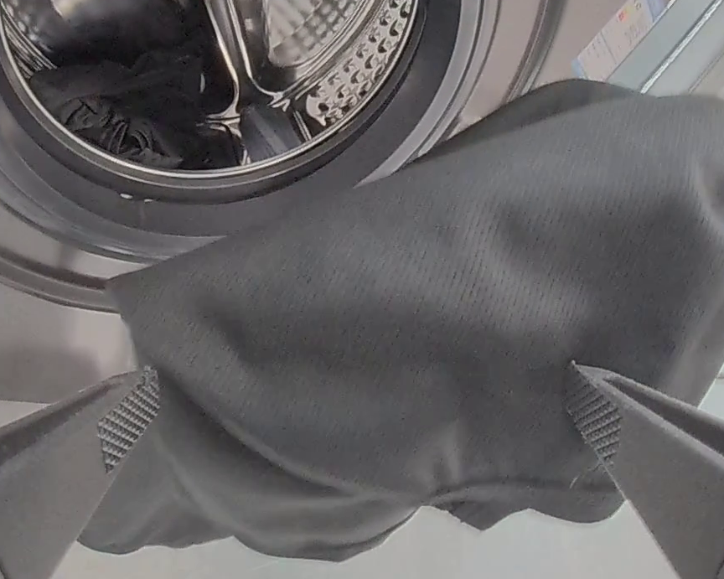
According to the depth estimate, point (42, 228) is 25.0 cm from the camera.
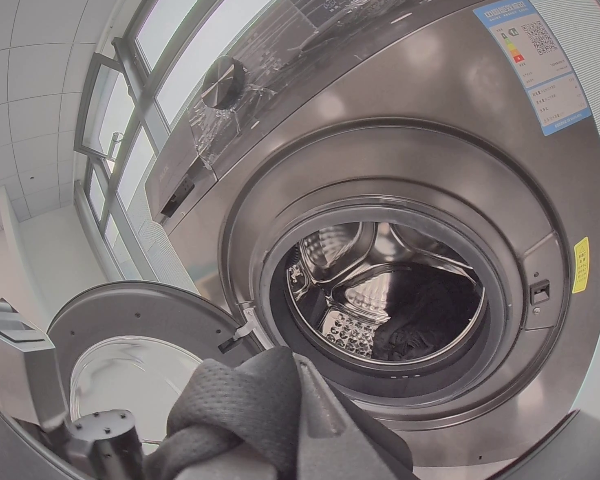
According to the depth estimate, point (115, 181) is 194.7 cm from the camera.
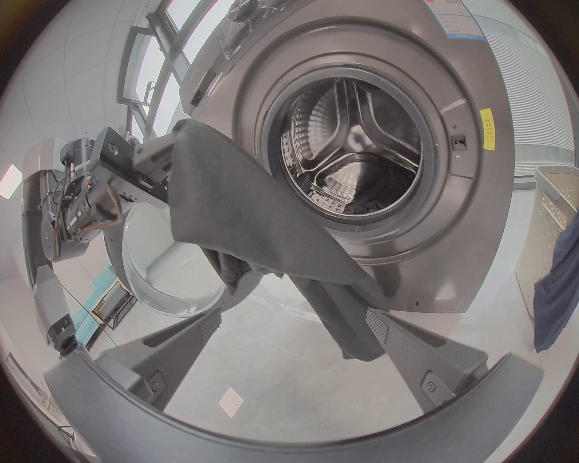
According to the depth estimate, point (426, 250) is 22.8 cm from the camera.
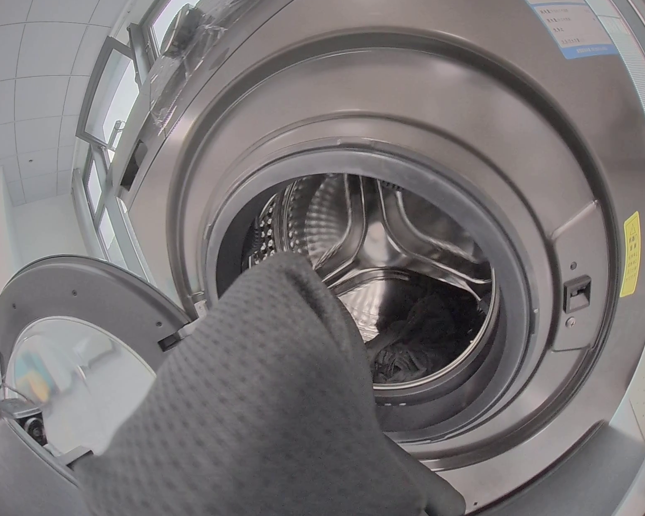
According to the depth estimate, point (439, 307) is 40.2 cm from the camera.
